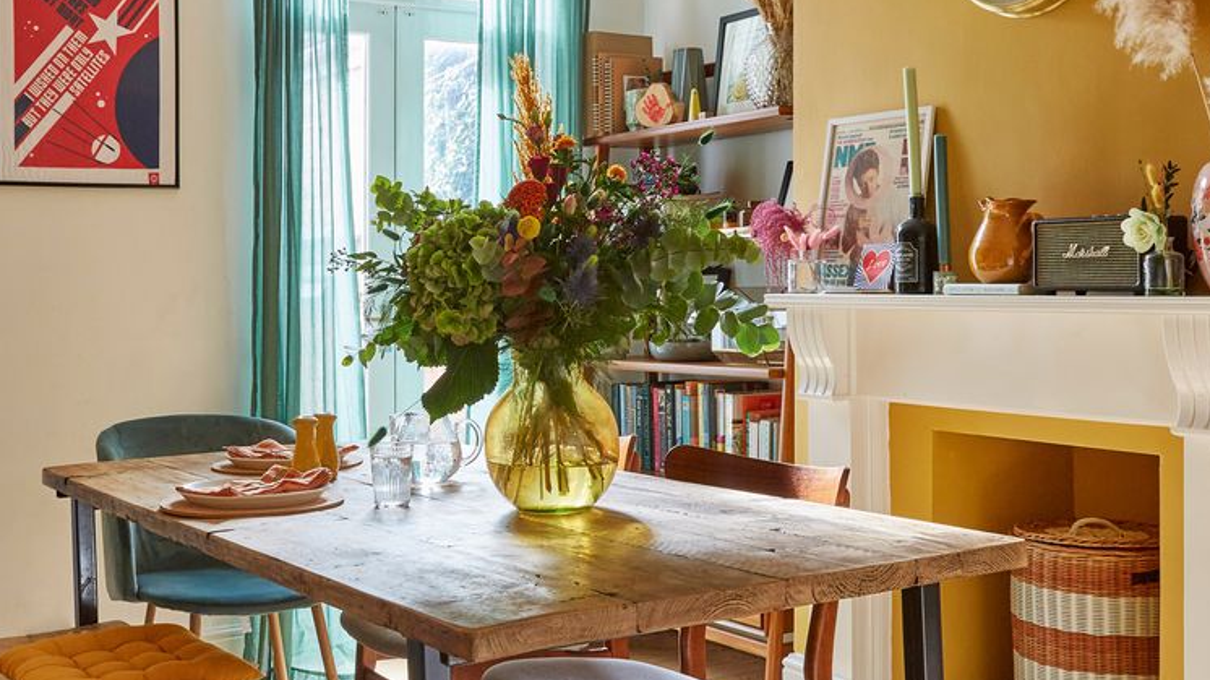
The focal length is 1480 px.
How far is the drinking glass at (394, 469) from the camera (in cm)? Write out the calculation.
Edge pixels: (389, 438), (389, 508)
Actual span ~ 12.0 cm
Apparent span = 508 - 438 = 70 px
Distance from the camera = focal length * actual span / apparent span = 1480 * 12.0 / 70 = 253.7 cm
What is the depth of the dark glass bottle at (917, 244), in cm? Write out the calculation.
Edge pixels: (921, 193), (912, 294)
Actual span ~ 23.7 cm
Apparent span = sqrt((921 - 912)**2 + (294 - 193)**2) = 101 px
Distance from the camera = focal length * actual span / apparent span = 1480 * 23.7 / 101 = 347.3 cm
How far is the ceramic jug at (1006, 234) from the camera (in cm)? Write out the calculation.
Edge pixels: (1001, 197), (1001, 283)
Actual span ~ 18.7 cm
Apparent span = 283 - 197 = 86 px
Distance from the camera = focal length * actual span / apparent span = 1480 * 18.7 / 86 = 321.8 cm
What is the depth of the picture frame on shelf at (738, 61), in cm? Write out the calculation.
Edge pixels: (744, 10), (740, 113)
Actual span ~ 32.3 cm
Apparent span = sqrt((744 - 740)**2 + (113 - 10)**2) = 103 px
Distance from the camera = focal length * actual span / apparent span = 1480 * 32.3 / 103 = 464.1 cm
